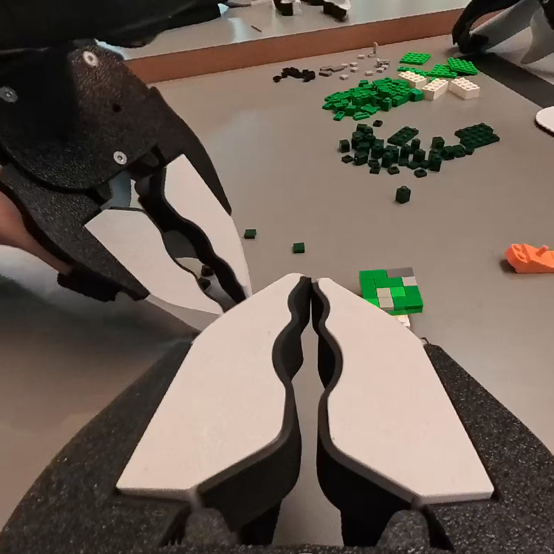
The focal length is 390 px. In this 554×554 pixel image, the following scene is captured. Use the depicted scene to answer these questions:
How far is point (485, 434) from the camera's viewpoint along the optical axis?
0.067 meters

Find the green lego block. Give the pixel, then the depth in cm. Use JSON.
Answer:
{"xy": [394, 291], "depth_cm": 21.8}

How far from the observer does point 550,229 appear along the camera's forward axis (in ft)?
0.856

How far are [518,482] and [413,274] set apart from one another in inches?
6.91

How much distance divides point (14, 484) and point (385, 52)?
0.626 meters

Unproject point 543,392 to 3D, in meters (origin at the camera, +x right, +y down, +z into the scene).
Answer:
(0.133, 0.058, 0.177)

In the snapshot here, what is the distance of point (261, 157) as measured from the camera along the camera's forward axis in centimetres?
38.7

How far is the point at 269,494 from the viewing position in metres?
0.069

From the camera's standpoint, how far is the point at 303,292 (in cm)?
11.7

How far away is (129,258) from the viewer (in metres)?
0.188

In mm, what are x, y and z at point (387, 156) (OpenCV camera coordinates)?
(99, -102, 341)

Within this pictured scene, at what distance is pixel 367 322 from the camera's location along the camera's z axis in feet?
0.328

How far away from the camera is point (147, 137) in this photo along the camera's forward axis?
19.8cm
